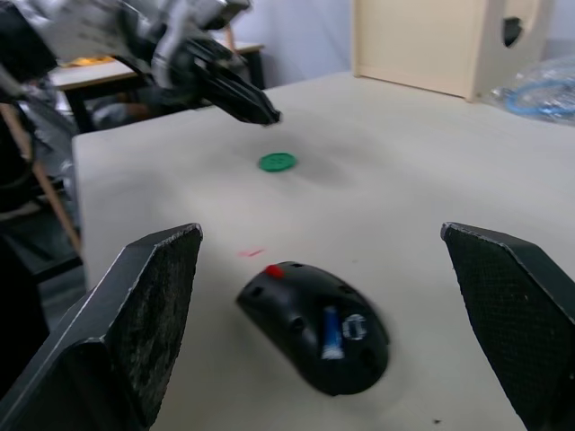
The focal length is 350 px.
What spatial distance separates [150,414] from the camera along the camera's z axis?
0.066 metres

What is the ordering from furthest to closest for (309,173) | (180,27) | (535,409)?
(309,173), (180,27), (535,409)

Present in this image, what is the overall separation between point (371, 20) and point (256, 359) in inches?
27.85

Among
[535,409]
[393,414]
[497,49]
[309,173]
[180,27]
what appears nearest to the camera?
[535,409]

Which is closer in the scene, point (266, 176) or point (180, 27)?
point (180, 27)

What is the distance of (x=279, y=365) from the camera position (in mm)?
213

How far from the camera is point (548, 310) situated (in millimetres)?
61

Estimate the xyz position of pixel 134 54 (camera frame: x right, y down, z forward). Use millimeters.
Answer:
(-144, -146, 328)

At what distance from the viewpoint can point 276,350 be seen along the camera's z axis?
22.2cm

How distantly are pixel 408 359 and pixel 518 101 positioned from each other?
49.1cm

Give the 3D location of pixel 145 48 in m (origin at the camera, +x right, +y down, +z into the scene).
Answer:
(-0.127, -0.144, 0.312)

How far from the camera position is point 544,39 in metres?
0.573

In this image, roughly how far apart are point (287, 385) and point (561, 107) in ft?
1.714

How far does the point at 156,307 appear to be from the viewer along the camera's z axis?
0.070 m

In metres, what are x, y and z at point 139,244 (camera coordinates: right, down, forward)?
(-0.032, 0.007, 0.075)

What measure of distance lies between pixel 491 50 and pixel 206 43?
485mm

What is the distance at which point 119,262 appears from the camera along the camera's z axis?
0.069m

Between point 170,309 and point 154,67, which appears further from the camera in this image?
point 154,67

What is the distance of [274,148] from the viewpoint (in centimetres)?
48.5

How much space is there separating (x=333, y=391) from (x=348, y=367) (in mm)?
15

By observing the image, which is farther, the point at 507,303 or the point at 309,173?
the point at 309,173

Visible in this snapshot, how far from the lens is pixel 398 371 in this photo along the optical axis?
197 mm

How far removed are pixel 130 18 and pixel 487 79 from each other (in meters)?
0.544
